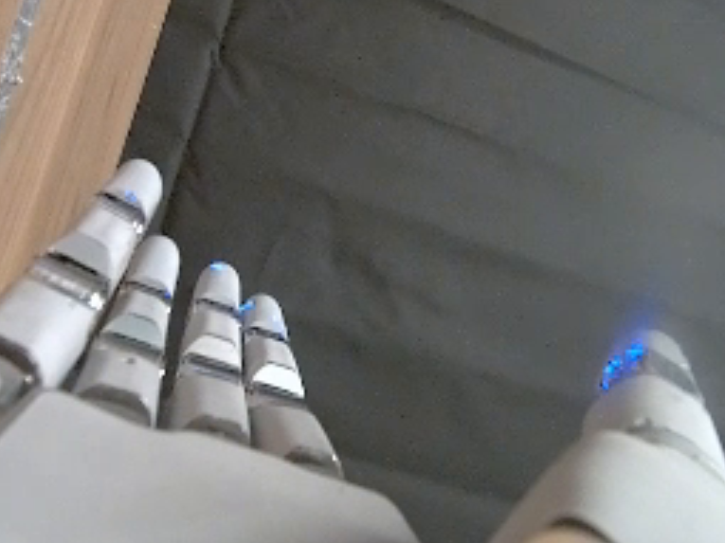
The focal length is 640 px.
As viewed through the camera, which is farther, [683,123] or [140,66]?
[683,123]

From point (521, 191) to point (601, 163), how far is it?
0.081 metres

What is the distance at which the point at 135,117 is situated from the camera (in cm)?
51.9

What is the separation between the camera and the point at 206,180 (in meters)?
0.531

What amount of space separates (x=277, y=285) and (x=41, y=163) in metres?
0.236

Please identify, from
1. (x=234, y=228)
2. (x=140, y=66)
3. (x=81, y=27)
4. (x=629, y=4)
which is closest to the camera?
(x=81, y=27)

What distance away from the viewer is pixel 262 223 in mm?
540

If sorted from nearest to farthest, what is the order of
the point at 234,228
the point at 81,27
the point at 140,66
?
1. the point at 81,27
2. the point at 140,66
3. the point at 234,228

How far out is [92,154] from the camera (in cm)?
42.7

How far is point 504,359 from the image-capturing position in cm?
58.2

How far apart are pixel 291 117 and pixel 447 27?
16.0 centimetres

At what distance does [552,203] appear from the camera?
0.592 metres

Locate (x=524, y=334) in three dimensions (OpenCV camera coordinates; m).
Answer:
(0.144, 0.053, 0.585)

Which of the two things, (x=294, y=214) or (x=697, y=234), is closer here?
(x=294, y=214)

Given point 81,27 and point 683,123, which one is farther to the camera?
point 683,123

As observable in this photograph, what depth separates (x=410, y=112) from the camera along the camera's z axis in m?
0.566

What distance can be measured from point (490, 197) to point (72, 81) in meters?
0.362

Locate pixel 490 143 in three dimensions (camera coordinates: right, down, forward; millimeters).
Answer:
(112, -105, 581)

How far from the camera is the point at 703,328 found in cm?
62.1

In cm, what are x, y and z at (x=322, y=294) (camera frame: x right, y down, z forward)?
(-3.6, 1.9, 54.9)

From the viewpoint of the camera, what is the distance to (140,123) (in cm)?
52.0

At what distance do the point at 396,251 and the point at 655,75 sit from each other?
288mm

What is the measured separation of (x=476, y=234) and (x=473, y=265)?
26 millimetres
